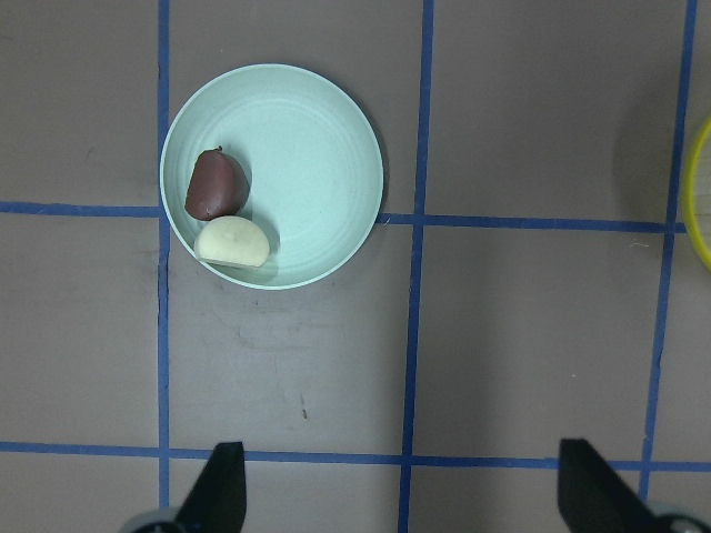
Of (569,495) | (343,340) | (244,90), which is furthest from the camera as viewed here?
(343,340)

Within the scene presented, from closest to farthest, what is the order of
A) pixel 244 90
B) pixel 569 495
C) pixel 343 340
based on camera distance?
pixel 569 495 → pixel 244 90 → pixel 343 340

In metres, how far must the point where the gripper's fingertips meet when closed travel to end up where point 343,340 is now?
0.343

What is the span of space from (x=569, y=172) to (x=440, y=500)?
0.348 metres

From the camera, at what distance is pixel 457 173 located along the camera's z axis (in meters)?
0.487

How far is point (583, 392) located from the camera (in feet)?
1.671

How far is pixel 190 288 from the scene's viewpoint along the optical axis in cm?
49.6

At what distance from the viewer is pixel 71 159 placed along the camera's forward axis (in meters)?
0.483

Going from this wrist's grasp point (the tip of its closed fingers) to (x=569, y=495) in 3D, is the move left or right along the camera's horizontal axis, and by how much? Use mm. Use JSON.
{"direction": "right", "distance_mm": 45}

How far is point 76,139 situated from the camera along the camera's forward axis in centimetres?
48.1

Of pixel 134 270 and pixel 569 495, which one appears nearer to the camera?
pixel 569 495

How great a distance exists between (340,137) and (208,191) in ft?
0.427

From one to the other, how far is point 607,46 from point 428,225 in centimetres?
23.5

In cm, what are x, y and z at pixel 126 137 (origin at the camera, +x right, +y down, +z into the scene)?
(-22.0, -12.1, 48.2)

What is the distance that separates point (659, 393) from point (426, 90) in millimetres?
376

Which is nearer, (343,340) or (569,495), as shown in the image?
(569,495)

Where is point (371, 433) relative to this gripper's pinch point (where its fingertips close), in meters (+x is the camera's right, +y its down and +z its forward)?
(-0.001, 0.109, 0.352)

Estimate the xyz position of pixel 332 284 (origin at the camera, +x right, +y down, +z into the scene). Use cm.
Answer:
(-2.7, 1.9, 49.7)

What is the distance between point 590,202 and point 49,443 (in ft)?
1.908

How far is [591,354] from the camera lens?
505 millimetres

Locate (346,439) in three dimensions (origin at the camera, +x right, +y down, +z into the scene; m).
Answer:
(-0.014, 0.173, 0.513)

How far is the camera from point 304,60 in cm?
47.6

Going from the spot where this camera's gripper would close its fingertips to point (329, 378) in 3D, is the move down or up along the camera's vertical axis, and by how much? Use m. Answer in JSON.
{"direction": "down", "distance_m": 0.053}

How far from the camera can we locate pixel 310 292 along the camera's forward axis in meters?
0.498

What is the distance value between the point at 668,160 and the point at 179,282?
48.1cm

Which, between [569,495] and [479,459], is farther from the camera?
[479,459]

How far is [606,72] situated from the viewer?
479mm
